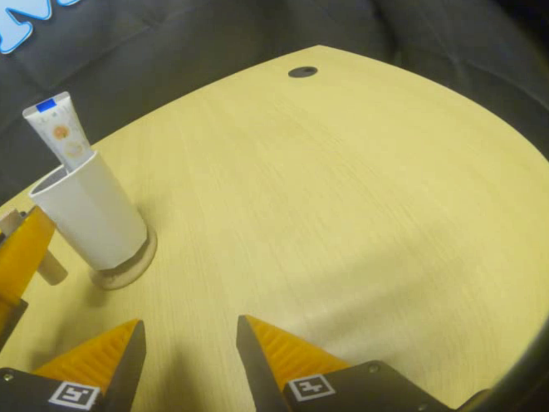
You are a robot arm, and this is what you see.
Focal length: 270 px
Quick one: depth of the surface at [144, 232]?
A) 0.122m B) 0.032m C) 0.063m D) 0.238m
D)
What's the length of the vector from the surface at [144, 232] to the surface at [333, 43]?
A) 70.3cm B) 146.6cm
A)
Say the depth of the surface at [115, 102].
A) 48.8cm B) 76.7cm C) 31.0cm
A)
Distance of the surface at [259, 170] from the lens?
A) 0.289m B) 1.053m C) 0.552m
A)
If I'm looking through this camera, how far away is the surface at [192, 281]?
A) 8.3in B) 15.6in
A)
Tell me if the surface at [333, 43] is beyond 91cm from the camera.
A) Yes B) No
B)
